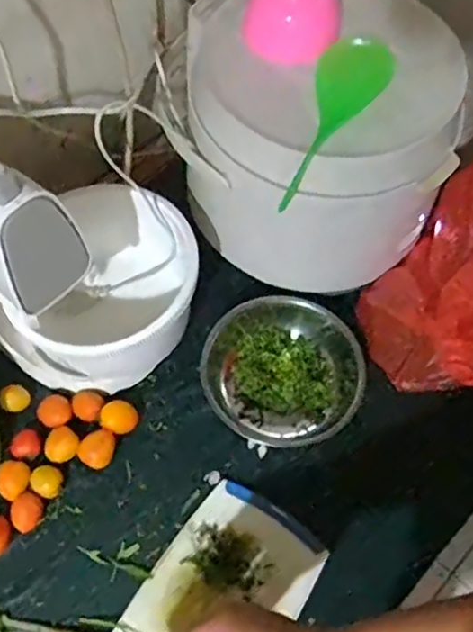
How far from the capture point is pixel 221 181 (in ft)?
2.27

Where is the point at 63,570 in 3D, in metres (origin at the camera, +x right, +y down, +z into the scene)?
(-0.183, 0.269, 0.660)

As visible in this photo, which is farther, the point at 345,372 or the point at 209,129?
the point at 345,372

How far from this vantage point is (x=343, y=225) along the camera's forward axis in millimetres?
687

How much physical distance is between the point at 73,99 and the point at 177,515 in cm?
51.2

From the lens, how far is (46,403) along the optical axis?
726 millimetres

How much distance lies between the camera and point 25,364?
29.71 inches

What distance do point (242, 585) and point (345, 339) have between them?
298 millimetres

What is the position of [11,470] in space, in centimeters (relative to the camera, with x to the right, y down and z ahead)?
(-24.8, 17.0, 69.0)

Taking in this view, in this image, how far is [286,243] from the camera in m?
0.71

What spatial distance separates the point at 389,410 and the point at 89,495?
34.9 cm

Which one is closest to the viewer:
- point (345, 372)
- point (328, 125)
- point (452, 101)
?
point (328, 125)

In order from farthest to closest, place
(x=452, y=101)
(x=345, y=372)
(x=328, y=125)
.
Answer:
(x=345, y=372) → (x=452, y=101) → (x=328, y=125)

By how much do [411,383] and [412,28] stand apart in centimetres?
39.0

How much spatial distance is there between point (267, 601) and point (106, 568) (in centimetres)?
17.2

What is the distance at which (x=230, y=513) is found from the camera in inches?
26.88

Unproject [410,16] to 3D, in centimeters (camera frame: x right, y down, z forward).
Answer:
(18.2, -31.3, 69.6)

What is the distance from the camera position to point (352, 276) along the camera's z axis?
759 millimetres

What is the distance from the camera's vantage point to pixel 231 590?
0.65 metres

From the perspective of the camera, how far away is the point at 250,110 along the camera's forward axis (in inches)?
25.18

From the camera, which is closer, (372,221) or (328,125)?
(328,125)

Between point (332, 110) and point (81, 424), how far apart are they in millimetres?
440
